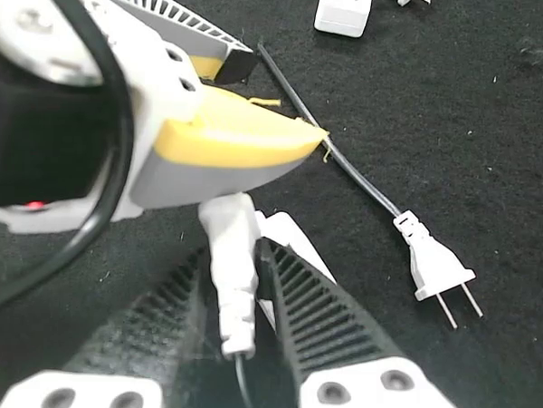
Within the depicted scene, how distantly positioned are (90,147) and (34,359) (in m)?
0.130

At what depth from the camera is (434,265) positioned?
179 mm

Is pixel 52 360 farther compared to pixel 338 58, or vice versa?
pixel 338 58

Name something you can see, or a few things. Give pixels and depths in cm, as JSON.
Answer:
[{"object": "loose plug", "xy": [435, 269], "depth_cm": 17.8}]

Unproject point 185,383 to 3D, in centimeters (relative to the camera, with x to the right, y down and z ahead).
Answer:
(-1.7, 3.6, 8.5)

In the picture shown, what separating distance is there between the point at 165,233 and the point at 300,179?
0.233ft

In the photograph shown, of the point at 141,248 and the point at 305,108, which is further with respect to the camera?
the point at 305,108

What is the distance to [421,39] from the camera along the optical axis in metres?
0.255

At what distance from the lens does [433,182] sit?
20.9 cm

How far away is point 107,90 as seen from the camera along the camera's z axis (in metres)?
0.074

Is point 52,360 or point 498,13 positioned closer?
point 52,360

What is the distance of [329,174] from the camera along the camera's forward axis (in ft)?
0.688

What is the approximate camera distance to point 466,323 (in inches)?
6.99

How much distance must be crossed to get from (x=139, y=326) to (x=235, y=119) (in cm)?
5.2

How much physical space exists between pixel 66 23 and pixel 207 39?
68 millimetres

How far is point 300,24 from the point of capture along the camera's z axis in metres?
0.260

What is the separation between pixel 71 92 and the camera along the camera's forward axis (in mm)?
72

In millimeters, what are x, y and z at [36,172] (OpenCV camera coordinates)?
(-46, -6, 80)
